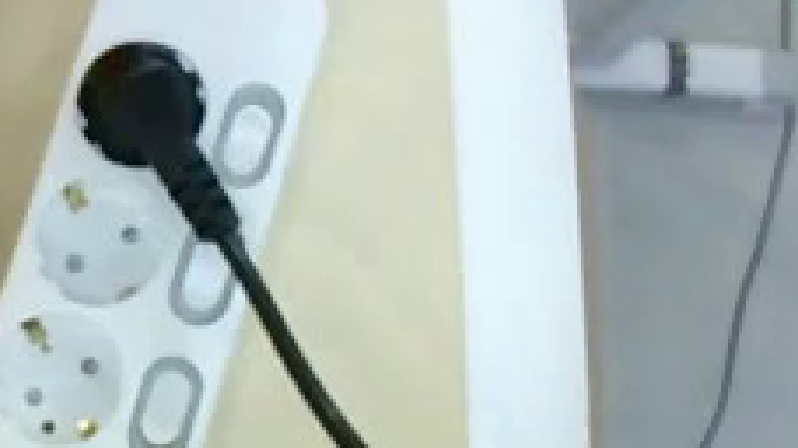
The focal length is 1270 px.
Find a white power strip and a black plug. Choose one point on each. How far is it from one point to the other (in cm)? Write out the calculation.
White power strip: pixel (120, 313), depth ≈ 36.5 cm
Black plug: pixel (138, 92), depth ≈ 34.6 cm
Gap in the image plane ≈ 6.1 cm
Depth gap = 36.5 - 34.6 = 1.9 cm
Distance = √(gap in the image plane² + depth gap²) = √(6.1² + 1.9²) = 6.4 cm
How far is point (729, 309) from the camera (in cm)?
140.9
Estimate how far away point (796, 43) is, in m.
1.422
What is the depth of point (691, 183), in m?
1.414
